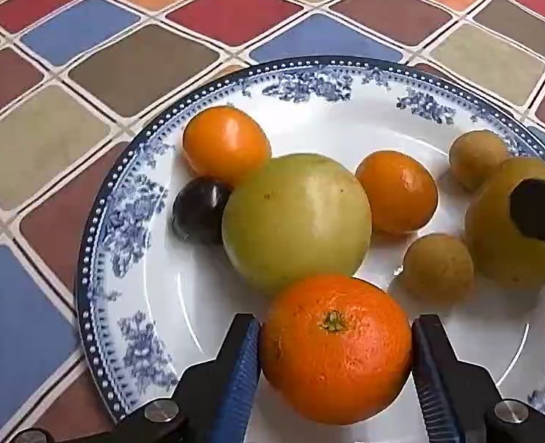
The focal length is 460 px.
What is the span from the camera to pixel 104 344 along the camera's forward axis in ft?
0.47

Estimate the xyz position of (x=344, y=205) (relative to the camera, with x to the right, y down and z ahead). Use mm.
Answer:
(22, -5, 140)

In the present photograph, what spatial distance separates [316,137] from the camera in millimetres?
208

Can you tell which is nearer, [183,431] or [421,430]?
[183,431]

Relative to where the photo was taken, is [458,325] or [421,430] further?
[458,325]

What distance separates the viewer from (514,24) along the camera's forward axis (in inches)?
11.43

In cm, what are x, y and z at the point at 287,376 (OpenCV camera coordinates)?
(0.3, 3.8, 10.7)

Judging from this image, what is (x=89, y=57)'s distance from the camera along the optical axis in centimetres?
25.1

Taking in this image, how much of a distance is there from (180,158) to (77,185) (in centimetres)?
5.2

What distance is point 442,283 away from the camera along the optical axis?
152 millimetres

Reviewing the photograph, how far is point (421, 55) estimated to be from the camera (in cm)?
25.5

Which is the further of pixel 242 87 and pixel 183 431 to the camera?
pixel 242 87

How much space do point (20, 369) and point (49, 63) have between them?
187 millimetres

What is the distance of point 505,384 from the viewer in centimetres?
14.4

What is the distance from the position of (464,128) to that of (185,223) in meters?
0.14

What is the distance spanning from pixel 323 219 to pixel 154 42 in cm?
18.5

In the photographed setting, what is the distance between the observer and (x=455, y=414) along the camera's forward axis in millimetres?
77
